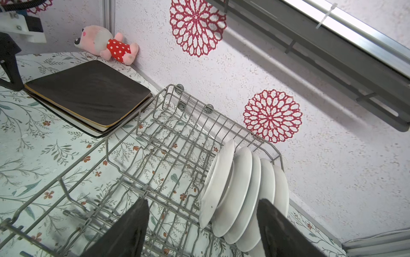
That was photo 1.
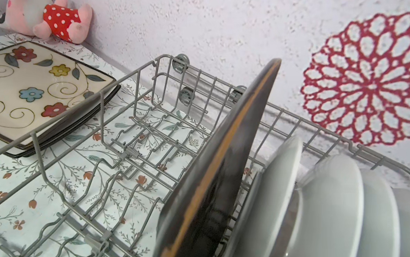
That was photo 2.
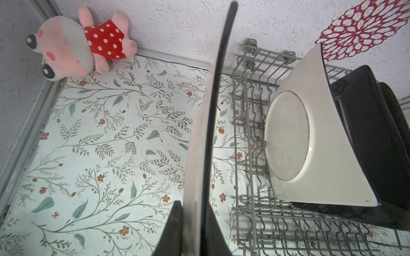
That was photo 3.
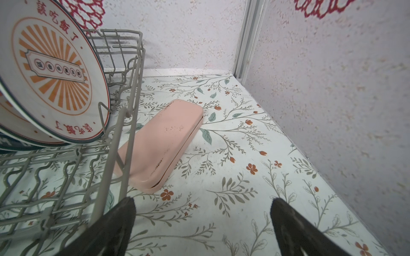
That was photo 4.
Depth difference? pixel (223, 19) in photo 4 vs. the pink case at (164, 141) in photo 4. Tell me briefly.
The gap is 21.6 cm.
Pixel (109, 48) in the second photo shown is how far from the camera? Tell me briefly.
57.2 cm, roughly.
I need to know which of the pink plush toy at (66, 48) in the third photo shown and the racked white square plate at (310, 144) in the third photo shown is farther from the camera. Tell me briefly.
The pink plush toy is deeper.
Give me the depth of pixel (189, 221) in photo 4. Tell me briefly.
I'd estimate 16.1 cm.
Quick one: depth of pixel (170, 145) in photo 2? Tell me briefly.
Estimated at 39.0 cm.
